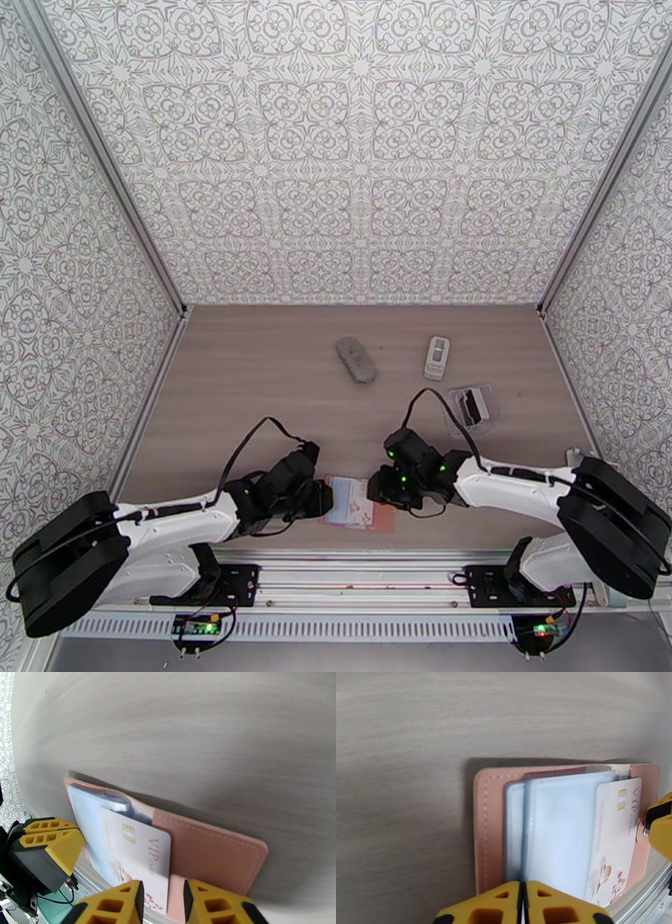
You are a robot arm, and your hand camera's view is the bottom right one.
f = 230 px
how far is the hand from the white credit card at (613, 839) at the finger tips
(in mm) 67 millimetres.
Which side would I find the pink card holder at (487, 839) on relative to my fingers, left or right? Left.
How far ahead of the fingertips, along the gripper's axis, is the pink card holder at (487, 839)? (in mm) 6 millimetres.
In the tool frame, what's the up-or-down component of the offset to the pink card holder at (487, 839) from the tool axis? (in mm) Up: 27 millimetres.
